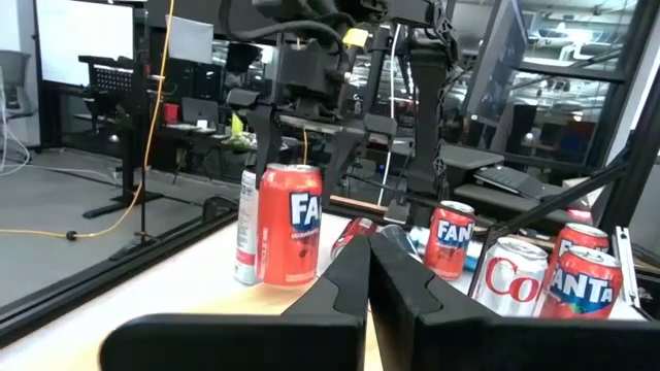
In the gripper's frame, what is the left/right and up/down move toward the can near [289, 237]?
Left by 5 centimetres; down by 10 centimetres.
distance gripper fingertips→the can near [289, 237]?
23 centimetres.
